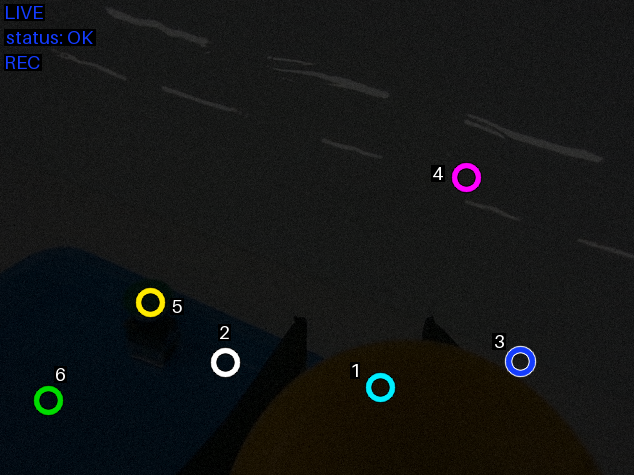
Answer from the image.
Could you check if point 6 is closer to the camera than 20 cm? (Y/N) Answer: N
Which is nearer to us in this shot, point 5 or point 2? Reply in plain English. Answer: Point 5 is closer.
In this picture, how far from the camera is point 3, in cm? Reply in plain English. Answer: It's roughly 44.4 cm from the lens.
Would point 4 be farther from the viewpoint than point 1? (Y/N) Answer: Y
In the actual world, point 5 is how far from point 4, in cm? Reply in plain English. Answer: That's roughly 33.5 cm.
